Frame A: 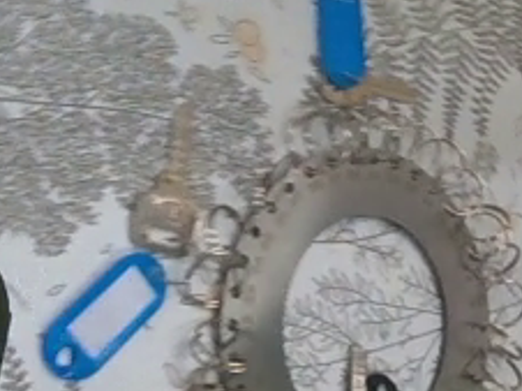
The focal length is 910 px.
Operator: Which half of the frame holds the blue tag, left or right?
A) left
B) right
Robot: A) left
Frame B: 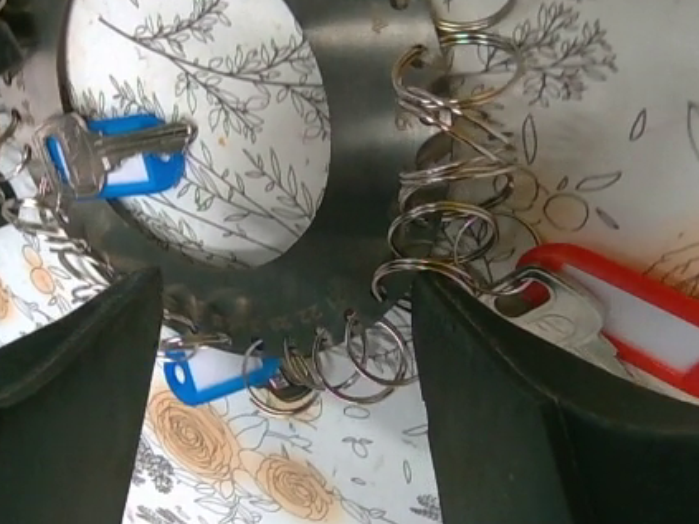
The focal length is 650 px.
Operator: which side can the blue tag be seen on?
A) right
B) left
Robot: B) left
